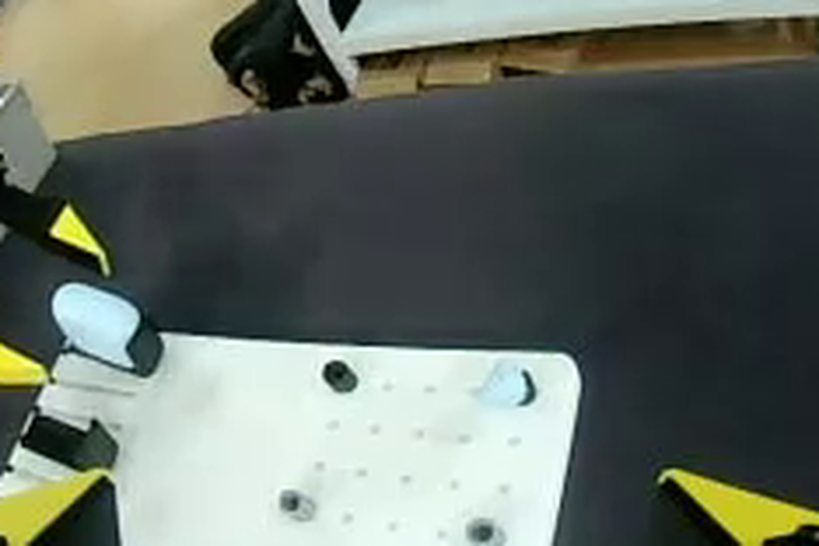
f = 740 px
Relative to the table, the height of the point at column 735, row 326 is 0.0 centimetres.
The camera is 26.1 centimetres above the table.
